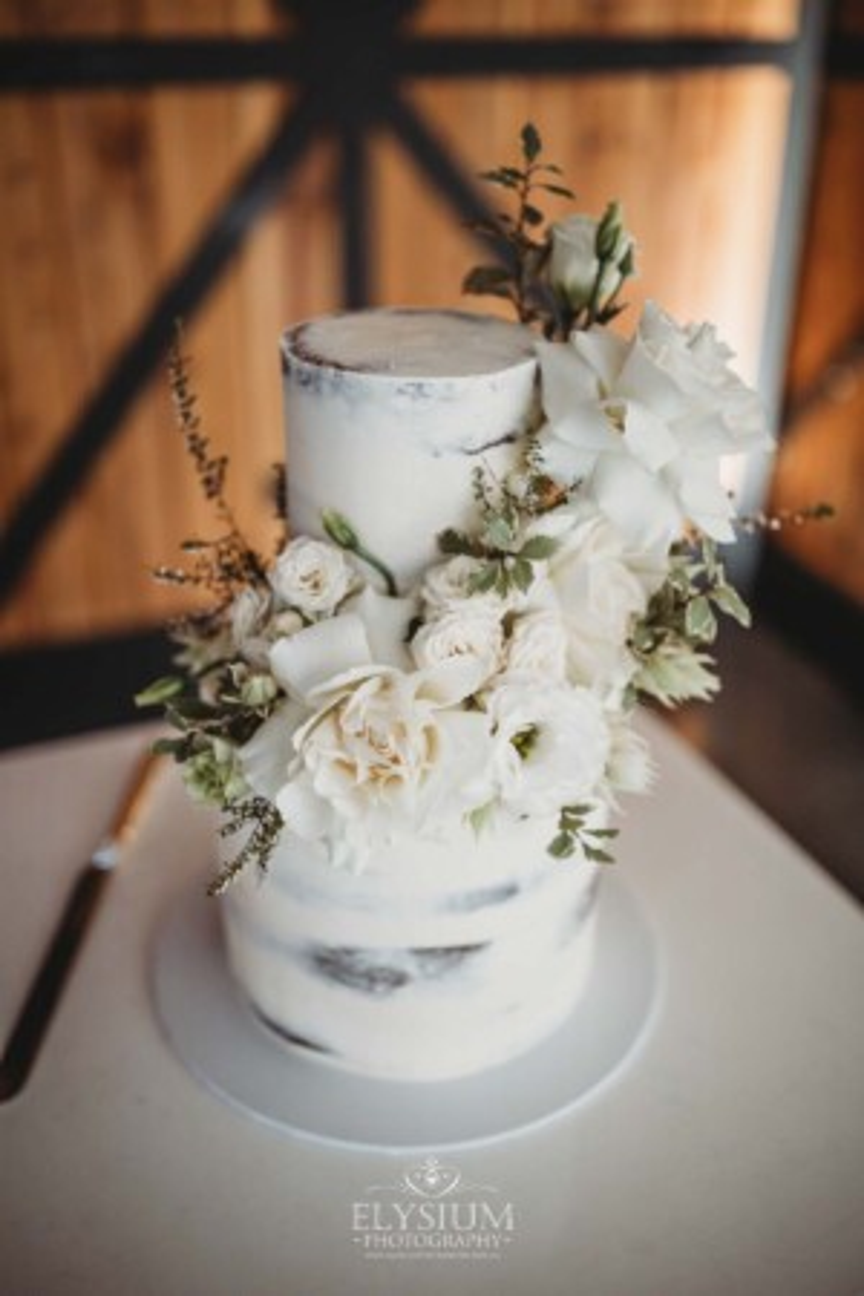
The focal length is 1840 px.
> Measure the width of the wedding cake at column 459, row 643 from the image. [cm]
Maybe 19.5 centimeters.
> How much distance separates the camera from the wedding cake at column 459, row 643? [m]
0.612 meters or so.
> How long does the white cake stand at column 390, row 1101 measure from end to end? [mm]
181 millimeters.
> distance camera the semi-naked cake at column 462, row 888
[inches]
It's about 25.8 inches away.
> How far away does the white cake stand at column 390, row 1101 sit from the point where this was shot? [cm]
Around 69.1 centimeters.
